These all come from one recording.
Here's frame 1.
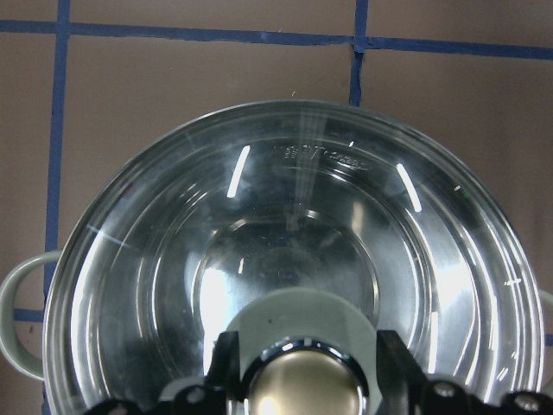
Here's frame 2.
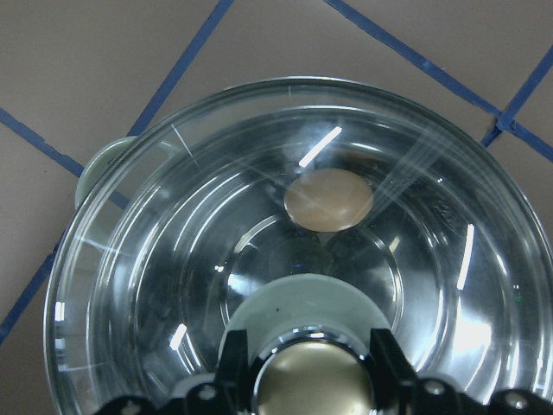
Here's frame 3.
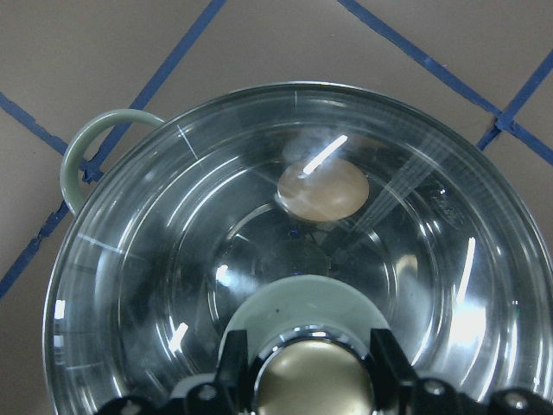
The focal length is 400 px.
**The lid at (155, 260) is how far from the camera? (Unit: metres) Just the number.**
0.237

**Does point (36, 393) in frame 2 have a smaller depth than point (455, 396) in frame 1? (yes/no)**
no

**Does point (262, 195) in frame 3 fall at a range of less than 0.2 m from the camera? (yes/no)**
no

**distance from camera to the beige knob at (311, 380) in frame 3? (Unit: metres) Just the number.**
0.133

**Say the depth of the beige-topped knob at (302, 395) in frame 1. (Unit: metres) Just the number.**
0.139

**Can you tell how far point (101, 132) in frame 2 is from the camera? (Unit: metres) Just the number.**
0.340

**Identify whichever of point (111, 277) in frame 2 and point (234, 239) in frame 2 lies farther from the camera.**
point (234, 239) in frame 2

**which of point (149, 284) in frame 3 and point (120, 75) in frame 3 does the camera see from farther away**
point (120, 75) in frame 3

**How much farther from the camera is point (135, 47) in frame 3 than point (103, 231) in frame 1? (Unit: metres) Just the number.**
0.129

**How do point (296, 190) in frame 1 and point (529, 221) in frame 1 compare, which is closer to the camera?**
point (296, 190) in frame 1

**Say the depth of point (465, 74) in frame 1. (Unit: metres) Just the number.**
0.330

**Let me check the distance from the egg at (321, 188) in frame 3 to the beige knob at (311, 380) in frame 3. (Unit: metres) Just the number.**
0.148

